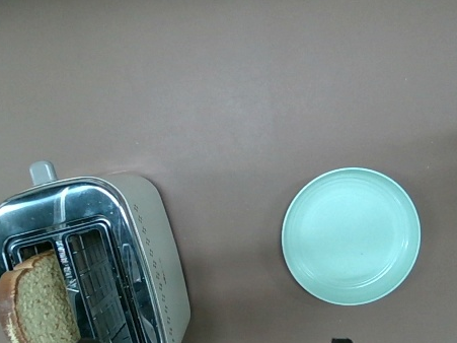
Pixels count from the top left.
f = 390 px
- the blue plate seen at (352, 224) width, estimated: 19.9 centimetres.
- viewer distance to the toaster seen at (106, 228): 39.9 centimetres.
